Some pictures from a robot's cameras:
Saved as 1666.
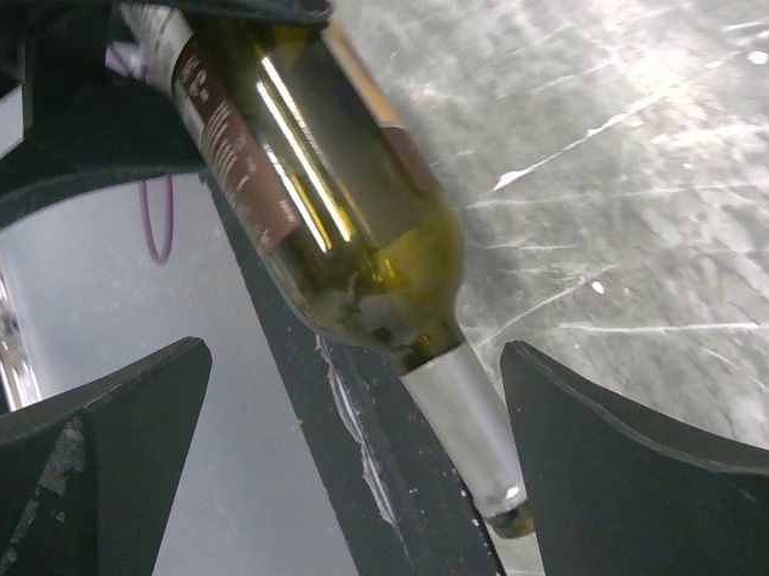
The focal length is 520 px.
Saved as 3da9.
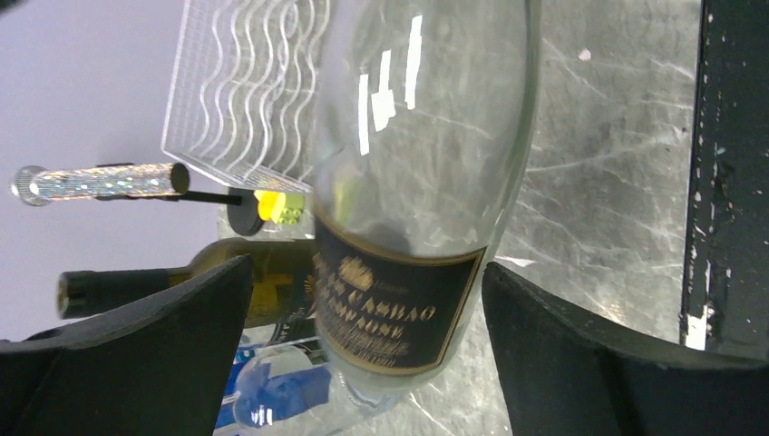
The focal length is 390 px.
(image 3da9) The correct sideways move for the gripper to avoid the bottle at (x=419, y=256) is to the left.
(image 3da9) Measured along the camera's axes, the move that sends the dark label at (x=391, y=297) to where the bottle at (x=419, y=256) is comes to 1.0 cm right, 1.6 cm up and 1.0 cm back.
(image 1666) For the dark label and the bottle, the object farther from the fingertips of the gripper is the dark label.
